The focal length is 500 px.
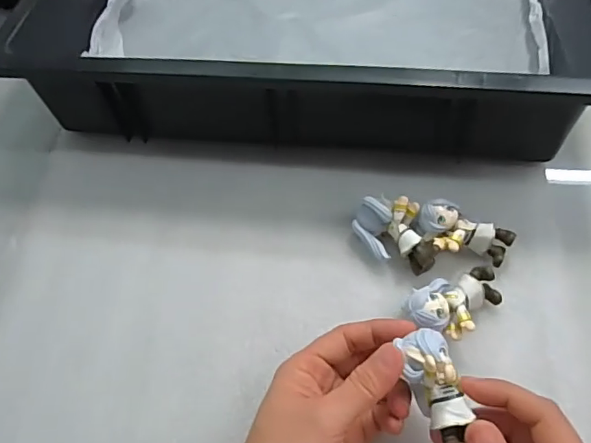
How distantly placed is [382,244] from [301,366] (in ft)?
0.367

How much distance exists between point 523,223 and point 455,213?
0.056m

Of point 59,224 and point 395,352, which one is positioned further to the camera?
point 59,224

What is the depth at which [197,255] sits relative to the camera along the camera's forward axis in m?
0.386

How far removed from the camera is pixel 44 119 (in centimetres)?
45.3

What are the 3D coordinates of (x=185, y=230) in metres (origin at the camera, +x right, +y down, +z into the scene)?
(-0.088, 0.007, 0.402)

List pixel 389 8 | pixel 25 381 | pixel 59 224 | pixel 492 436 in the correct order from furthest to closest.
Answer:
pixel 389 8, pixel 59 224, pixel 25 381, pixel 492 436

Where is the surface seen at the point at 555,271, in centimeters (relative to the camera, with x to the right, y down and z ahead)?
(17.6, 3.4, 34.6)

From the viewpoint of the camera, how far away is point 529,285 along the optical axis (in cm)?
34.2

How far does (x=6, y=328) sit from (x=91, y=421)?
0.100m

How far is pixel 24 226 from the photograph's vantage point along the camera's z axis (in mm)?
412

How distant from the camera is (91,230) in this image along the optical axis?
1.337 ft

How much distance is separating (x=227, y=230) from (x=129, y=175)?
0.106 metres

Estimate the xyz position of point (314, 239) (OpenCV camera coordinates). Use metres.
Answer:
(0.014, 0.014, 0.381)

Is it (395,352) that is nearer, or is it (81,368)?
(395,352)

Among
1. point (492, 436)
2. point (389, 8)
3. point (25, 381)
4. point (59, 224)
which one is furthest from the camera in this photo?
point (389, 8)

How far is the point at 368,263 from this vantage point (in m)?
0.362

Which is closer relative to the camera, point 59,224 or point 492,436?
point 492,436

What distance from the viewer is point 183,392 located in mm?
330

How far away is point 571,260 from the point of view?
35.0 cm

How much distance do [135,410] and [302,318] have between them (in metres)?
0.123

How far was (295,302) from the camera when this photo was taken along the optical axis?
0.353 metres

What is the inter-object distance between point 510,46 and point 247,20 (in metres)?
0.251
